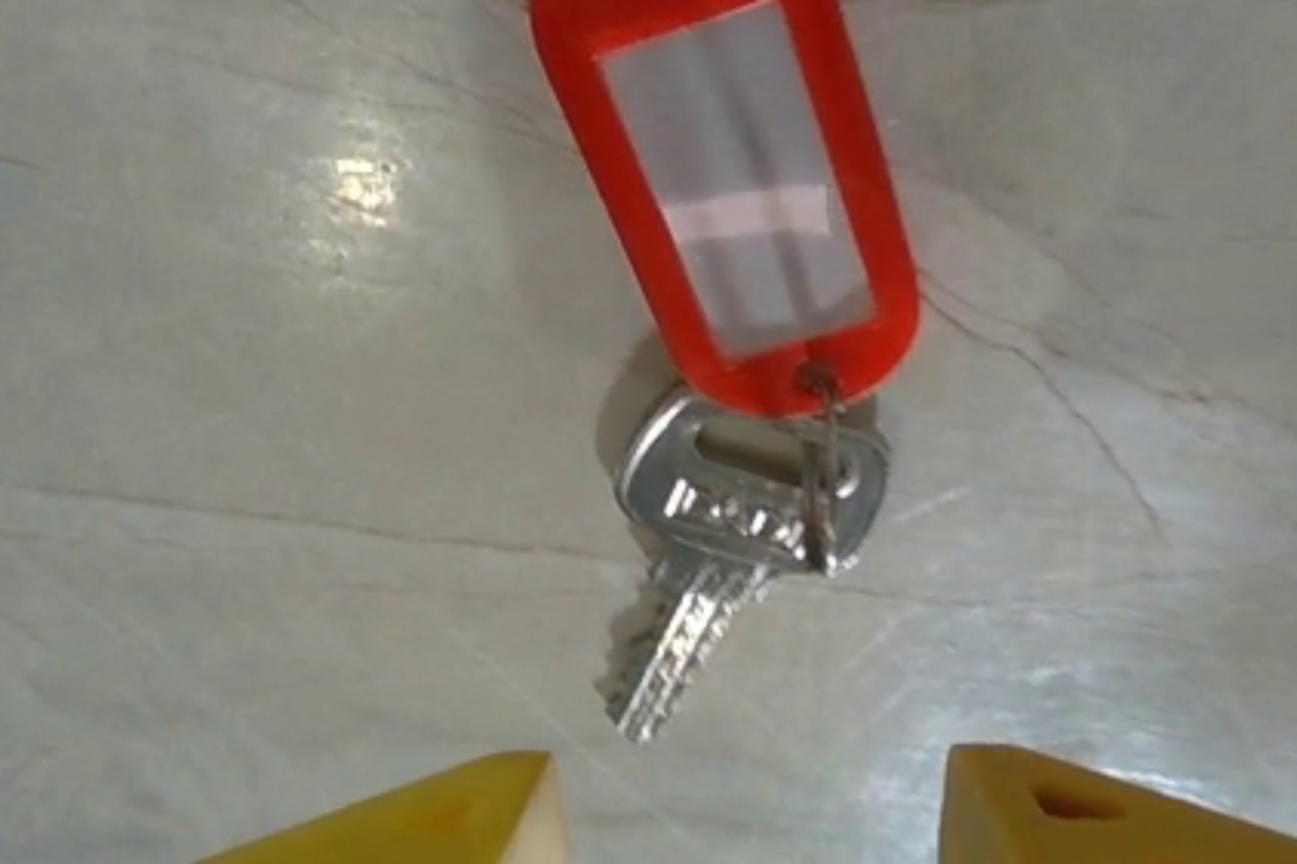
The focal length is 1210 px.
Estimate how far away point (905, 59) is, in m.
0.092
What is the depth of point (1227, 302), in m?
0.106
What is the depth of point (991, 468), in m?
0.118
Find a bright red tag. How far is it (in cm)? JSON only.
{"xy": [693, 41], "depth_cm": 9.1}
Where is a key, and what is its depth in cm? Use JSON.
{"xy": [714, 481], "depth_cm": 11.7}
